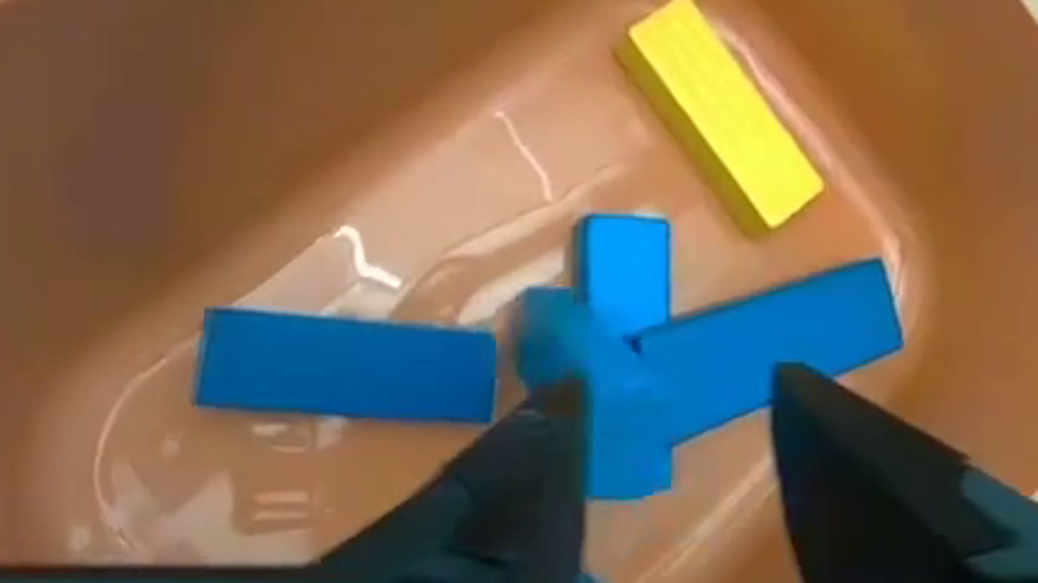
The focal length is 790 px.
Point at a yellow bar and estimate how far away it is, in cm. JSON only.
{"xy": [720, 115], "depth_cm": 23.2}
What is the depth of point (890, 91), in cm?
23.0
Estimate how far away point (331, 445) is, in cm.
20.6
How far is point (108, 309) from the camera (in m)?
0.181
